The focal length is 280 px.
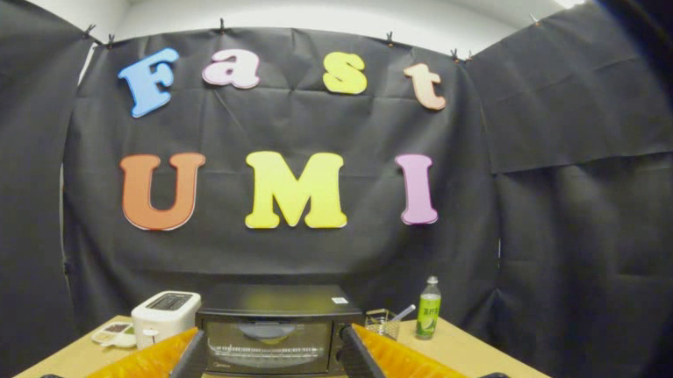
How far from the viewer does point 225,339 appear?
0.43 meters

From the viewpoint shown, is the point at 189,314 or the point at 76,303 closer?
the point at 189,314

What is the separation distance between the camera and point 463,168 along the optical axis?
1.13 metres

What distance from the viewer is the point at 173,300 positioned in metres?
0.55

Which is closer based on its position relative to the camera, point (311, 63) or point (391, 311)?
point (391, 311)

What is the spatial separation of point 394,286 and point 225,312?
26.95 inches

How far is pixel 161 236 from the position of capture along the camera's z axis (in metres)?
0.78

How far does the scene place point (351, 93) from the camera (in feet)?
3.62

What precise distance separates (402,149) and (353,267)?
0.55m

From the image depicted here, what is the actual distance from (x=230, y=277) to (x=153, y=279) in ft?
0.88

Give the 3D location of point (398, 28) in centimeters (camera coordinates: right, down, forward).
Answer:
(40.8, -103.9, 130.5)

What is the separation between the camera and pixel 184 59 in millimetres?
938

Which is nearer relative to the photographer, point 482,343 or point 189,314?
point 189,314

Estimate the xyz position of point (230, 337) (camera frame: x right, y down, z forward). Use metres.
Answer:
(-0.190, 0.321, 0.435)

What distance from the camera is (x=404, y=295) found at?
0.97 meters

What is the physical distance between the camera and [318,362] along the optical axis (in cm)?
47.0

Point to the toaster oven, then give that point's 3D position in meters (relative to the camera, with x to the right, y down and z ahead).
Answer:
(273,331), at (-0.103, 0.288, 0.432)

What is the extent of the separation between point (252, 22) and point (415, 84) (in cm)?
82.6
